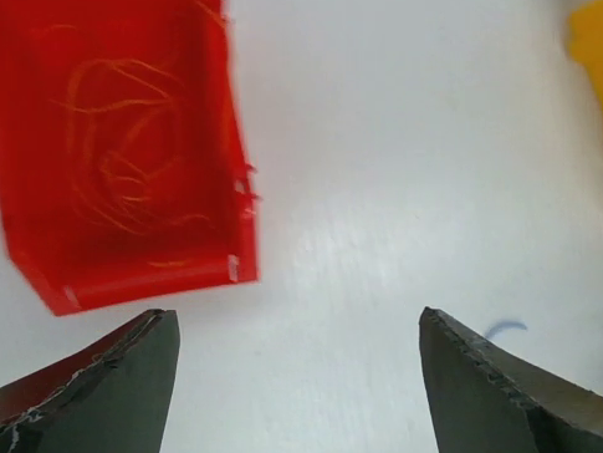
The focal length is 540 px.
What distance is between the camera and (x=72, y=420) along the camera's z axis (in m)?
0.08

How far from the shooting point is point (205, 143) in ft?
1.11

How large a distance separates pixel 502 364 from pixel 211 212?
0.26 metres

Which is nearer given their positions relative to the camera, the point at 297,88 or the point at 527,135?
the point at 297,88

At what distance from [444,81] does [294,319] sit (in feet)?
0.62

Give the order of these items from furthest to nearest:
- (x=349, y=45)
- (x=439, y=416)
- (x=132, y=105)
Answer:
1. (x=349, y=45)
2. (x=132, y=105)
3. (x=439, y=416)

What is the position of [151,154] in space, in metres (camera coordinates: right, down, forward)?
(-0.091, -0.043, 0.331)

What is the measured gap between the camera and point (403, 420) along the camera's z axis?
367mm

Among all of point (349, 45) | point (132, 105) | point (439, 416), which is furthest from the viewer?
point (349, 45)

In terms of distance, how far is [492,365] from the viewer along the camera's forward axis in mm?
100

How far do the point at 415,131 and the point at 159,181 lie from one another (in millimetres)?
170

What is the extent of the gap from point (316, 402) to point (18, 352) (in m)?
0.19

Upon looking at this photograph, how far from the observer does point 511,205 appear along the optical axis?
376 mm

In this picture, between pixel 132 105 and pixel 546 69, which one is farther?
pixel 546 69

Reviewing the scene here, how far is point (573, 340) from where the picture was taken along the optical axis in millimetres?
387

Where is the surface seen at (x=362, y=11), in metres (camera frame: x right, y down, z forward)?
(0.039, -0.138, 0.356)

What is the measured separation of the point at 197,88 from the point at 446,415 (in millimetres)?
269

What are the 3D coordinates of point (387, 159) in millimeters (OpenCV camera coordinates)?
(57, -44, 361)

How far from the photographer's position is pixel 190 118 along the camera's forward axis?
0.34 meters

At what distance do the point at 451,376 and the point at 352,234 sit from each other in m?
0.24

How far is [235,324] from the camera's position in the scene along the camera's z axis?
34.8 cm

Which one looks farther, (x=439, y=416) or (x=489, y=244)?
(x=489, y=244)

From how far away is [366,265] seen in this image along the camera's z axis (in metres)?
0.36
